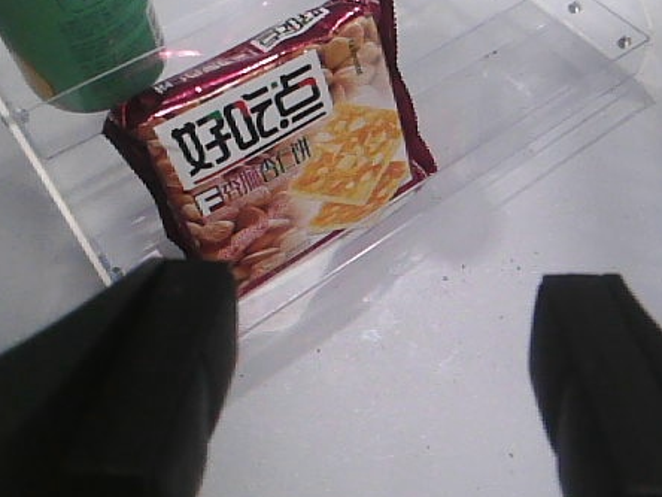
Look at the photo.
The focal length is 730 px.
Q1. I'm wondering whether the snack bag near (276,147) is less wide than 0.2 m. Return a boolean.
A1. true

